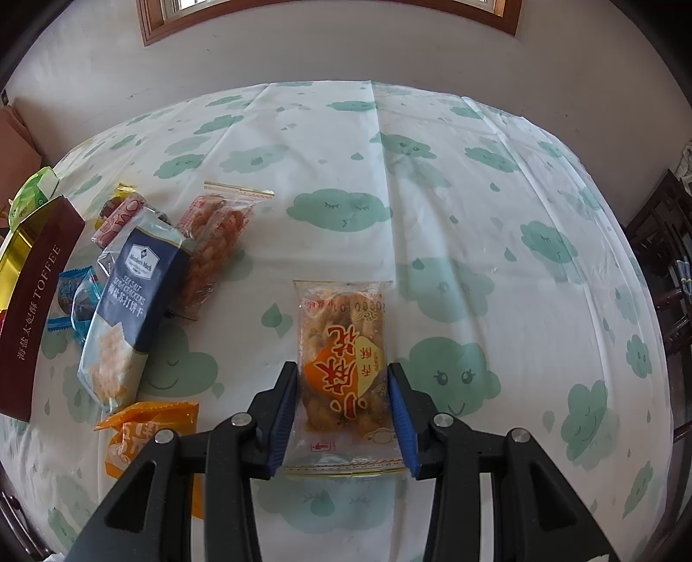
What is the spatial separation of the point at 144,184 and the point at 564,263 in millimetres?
417

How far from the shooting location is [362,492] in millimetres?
100

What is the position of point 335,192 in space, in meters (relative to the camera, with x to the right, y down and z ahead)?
(-0.004, -0.081, 0.191)

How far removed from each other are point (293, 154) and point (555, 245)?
0.254m

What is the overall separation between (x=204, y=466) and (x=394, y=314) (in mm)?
117

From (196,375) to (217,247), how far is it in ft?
0.247

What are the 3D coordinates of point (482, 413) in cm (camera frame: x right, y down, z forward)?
(7.4, 6.0, 11.7)

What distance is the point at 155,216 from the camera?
0.136 m

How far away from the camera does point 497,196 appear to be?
0.198 meters

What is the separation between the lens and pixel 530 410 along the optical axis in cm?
11.5

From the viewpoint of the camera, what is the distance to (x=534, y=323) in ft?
0.462

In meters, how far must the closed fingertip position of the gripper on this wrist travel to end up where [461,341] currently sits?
0.068

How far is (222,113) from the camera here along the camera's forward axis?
0.286 metres

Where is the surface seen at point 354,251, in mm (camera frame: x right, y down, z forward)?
(9, -30, 163)

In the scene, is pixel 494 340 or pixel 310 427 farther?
pixel 494 340

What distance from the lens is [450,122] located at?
272 millimetres

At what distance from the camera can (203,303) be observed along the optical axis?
0.144 metres

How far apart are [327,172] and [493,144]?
0.754 ft

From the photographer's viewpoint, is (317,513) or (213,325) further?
(213,325)

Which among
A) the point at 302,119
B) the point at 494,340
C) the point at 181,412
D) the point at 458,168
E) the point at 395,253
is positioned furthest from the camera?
the point at 302,119

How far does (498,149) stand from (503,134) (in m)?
0.069

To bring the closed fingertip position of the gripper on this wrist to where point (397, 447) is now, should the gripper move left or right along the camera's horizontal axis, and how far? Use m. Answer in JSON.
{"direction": "right", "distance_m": 0.022}

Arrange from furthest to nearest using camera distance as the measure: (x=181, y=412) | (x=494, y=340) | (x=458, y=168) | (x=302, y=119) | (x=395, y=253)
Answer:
(x=302, y=119)
(x=458, y=168)
(x=395, y=253)
(x=494, y=340)
(x=181, y=412)

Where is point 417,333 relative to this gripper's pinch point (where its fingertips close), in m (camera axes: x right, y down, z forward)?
(0.040, -0.018, 0.009)

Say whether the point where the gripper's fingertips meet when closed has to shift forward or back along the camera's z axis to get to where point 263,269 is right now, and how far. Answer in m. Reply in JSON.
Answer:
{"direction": "forward", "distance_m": 0.027}

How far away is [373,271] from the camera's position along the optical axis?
15.6 centimetres

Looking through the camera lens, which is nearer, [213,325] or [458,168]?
[213,325]
